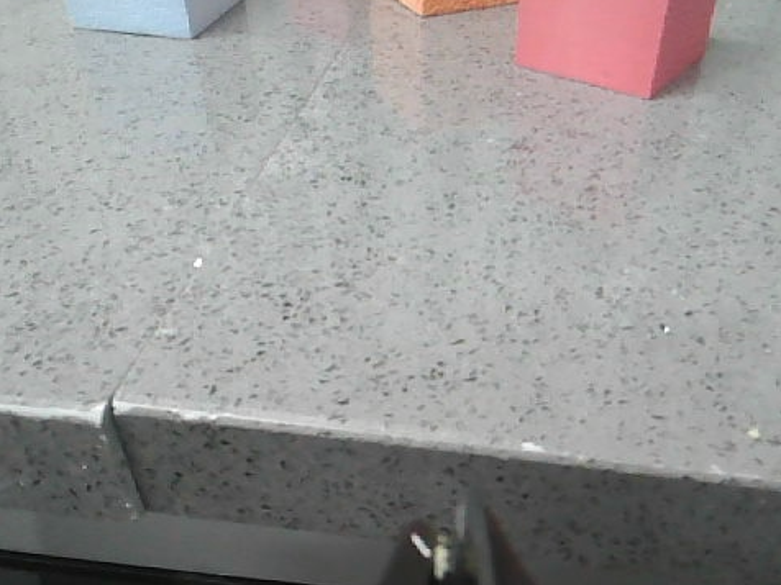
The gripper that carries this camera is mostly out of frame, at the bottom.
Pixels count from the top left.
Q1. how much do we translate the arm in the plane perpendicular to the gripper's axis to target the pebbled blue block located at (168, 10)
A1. I'd say 12.2 cm to the left and 8.9 cm up.

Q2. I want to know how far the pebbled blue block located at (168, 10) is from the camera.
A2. Estimated at 35.4 cm.

